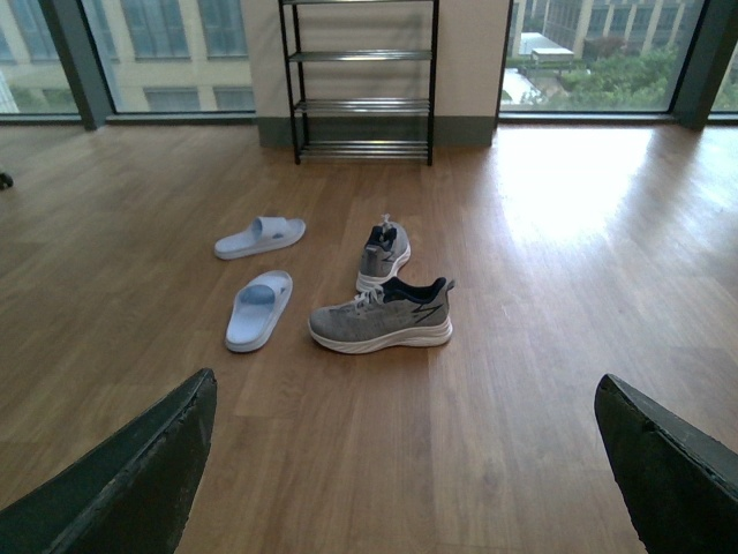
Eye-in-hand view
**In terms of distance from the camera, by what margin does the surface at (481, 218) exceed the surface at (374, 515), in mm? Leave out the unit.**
692

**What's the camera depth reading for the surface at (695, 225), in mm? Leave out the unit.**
1230

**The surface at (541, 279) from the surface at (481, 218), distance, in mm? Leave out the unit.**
319

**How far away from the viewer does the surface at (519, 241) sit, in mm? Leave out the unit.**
1162

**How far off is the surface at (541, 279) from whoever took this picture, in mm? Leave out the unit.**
1011

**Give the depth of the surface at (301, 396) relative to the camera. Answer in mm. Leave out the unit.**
739

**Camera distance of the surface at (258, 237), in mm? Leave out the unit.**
1115

